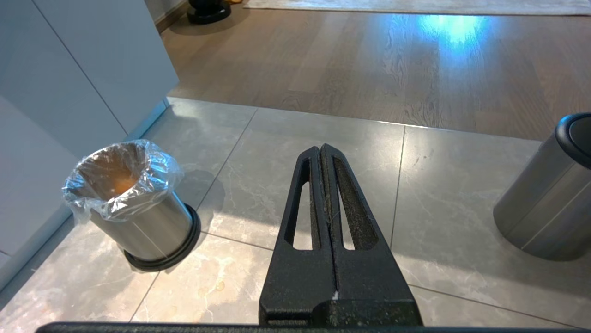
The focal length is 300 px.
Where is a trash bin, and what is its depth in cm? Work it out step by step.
Location: (122, 181)
Opposite edges: (86, 157), (194, 245)
Apparent span = sqrt((194 - 86)**2 + (245 - 157)**2) = 139 px
True span ~ 35.2 cm
Depth = focal length * true span / apparent span = 300 * 35.2 / 139 = 76.0 cm
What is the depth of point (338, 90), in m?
1.25
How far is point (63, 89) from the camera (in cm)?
81.2
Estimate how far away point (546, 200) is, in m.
0.64
